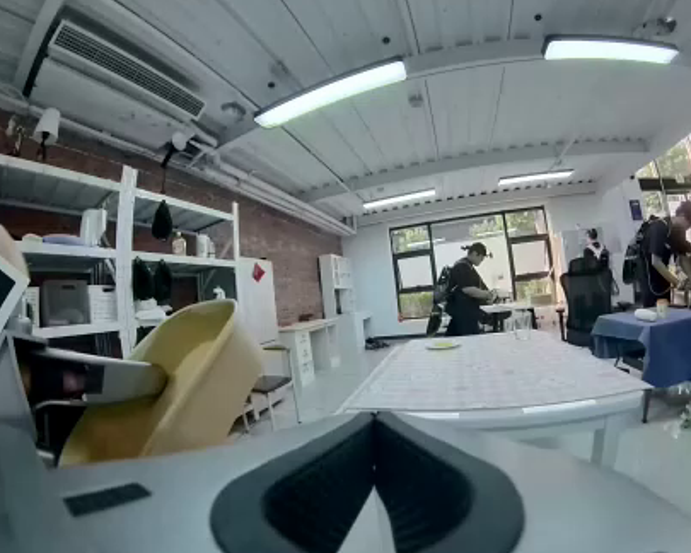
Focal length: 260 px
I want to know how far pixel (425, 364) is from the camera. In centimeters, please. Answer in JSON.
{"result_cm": 81.1}
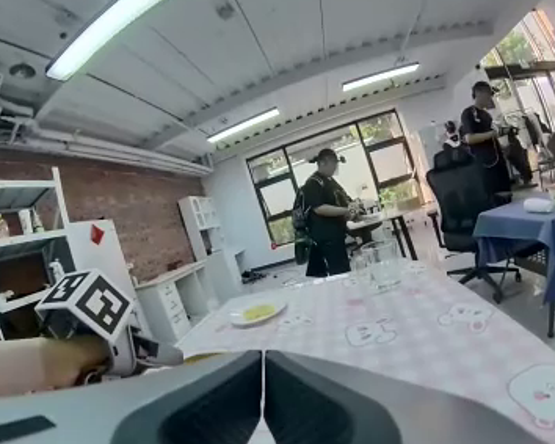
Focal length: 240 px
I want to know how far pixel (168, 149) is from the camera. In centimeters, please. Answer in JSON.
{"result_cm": 418.4}
